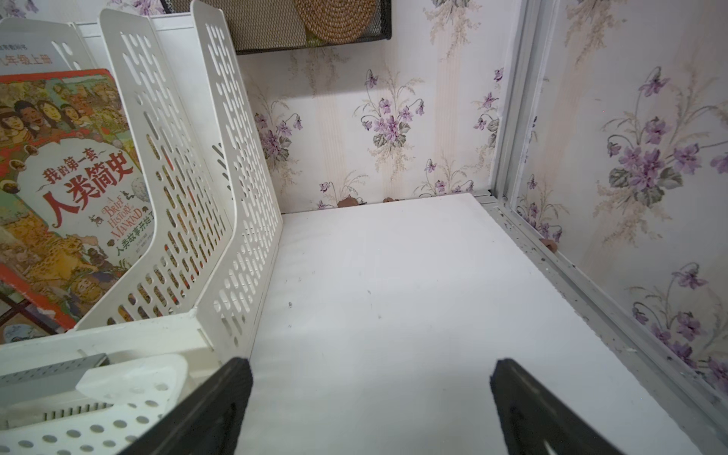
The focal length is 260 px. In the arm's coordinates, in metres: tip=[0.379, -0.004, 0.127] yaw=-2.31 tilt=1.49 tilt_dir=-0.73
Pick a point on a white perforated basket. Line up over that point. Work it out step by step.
White perforated basket: at (117, 413)
Going straight down, the gripper lands: below the picture
Error right in the picture: about -0.169 m
Error up in the picture: about 0.026 m
Picture right, in the arm's axes = (cos(yaw), sin(yaw)) = (cos(-2.31), sin(-2.31)) = (-0.674, -0.739)
Picture up, in the arm's axes = (-sin(yaw), cos(yaw)) = (0.739, -0.674)
Move = error right * picture right + error up * picture up = -0.169 * (-0.674, -0.739) + 0.026 * (0.739, -0.674) = (0.133, 0.107) m
Goal = tip + move = (0.379, -0.004) + (0.133, 0.107) = (0.512, 0.103) m
Distance to move = sqrt(0.133^2 + 0.107^2) = 0.171 m
Lined up before moving (within 0.02 m)? 0.171 >= 0.02, so no
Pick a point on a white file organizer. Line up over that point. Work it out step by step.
White file organizer: at (220, 197)
Going straight down, the gripper lands: below the picture
Error right in the picture: about -0.233 m
Error up in the picture: about 0.300 m
Picture right, in the arm's axes = (cos(yaw), sin(yaw)) = (cos(-2.31), sin(-2.31)) = (-0.674, -0.739)
Picture up, in the arm's axes = (-sin(yaw), cos(yaw)) = (0.739, -0.674)
Move = error right * picture right + error up * picture up = -0.233 * (-0.674, -0.739) + 0.300 * (0.739, -0.674) = (0.379, -0.030) m
Goal = tip + move = (0.379, -0.004) + (0.379, -0.030) = (0.758, -0.034) m
Distance to move = sqrt(0.379^2 + (-0.030)^2) = 0.380 m
Lined up before moving (within 0.02 m)? 0.380 >= 0.02, so no
